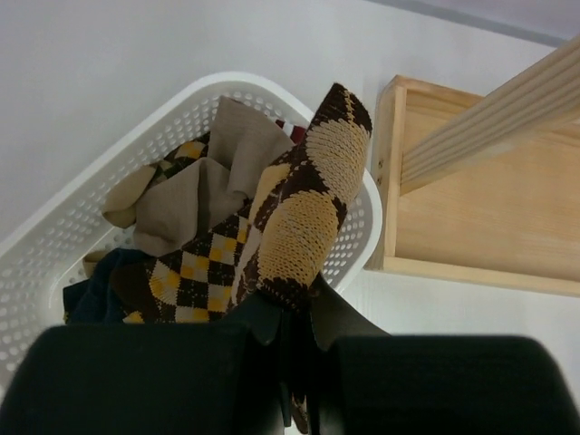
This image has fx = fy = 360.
I need the depth offset of the point at (437, 205) relative to the point at (464, 143), please. Give it in inches. Tell me briefly.
Answer: 6.4 inches more distance.
I need the depth offset of the point at (411, 43) relative to the point at (252, 147), please. Give it in inches. Tell me briefly.
Answer: 7.2 inches more distance.
I need the depth offset of the point at (479, 159) relative to the point at (161, 341), please. Give it in inches. Tell me briefly.
Answer: 10.4 inches more distance.
What's the depth of the point at (536, 177) in this frame, in inches? Tell me briefly.
Answer: Maybe 19.9 inches.
What's the straight distance from the point at (479, 159) over to the point at (411, 43), in inches? Tell me briefly.
Answer: 11.4 inches
